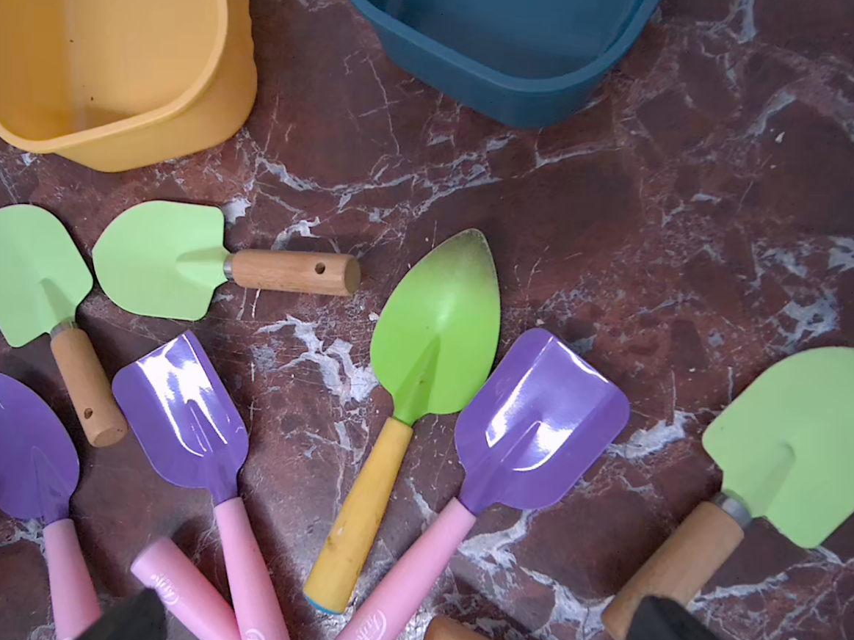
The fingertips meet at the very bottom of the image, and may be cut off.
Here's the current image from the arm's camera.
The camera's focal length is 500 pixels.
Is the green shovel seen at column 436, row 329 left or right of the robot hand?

right

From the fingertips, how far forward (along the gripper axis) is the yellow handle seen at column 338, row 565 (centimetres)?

12.3 centimetres

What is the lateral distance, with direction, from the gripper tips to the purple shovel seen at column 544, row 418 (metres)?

right: 0.081 metres

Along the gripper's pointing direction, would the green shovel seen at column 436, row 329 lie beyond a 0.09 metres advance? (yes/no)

yes

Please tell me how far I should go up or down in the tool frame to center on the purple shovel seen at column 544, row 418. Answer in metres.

down: 0.072 metres

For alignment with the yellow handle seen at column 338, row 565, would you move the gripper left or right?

left

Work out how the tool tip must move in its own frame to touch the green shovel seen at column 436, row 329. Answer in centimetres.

right: 2.3 centimetres / down: 4.2 centimetres / forward: 20.5 centimetres

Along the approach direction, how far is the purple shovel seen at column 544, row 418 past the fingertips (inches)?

6.4 inches

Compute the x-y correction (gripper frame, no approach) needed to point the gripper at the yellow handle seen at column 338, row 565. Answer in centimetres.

left: 3.1 centimetres / down: 13.3 centimetres

